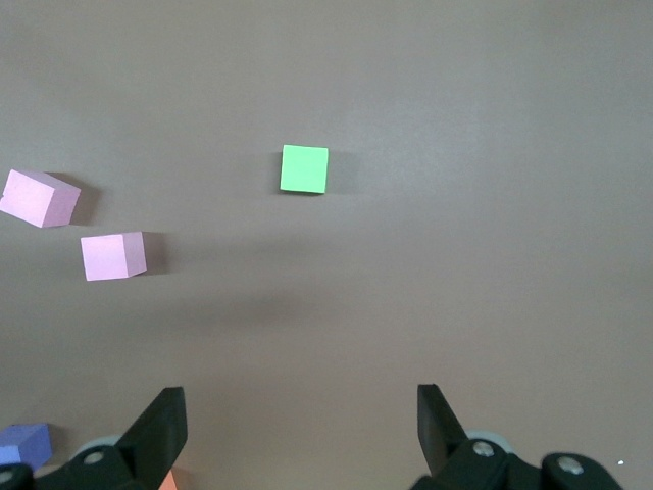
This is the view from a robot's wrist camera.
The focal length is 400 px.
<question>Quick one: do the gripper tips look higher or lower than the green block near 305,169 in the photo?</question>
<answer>lower</answer>
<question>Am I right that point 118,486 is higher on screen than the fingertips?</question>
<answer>no</answer>
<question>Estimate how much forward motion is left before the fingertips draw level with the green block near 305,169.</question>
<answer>0.390 m</answer>
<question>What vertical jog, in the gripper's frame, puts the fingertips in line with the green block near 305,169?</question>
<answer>up by 0.120 m</answer>
